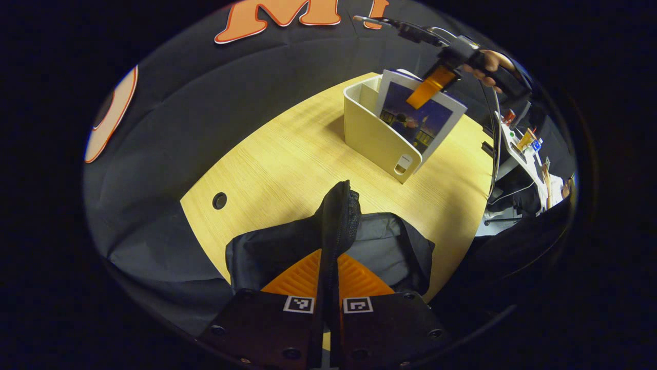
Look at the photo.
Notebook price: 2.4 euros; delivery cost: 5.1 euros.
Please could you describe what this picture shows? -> A gripper with orange fingers holds a black fabric item over a table, while another gripper reaches towards a flat item with a picture on it in a cream holder.
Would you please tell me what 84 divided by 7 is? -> It is 12
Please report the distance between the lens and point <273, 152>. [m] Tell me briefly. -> Approximately 0.490 m.
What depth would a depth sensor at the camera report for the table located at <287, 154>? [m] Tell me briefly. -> 0.484 m, roughly.
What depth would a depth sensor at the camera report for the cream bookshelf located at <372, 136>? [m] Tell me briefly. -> Maybe 0.370 m.
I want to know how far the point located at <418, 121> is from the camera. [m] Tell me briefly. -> 0.267 m from the camera.
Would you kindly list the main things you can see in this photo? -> Cream holder, picture-covered item, black fabric item, grippers, table
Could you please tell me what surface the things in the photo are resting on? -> A light wooden table
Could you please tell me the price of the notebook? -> The notebook's price is 2.4 euros.
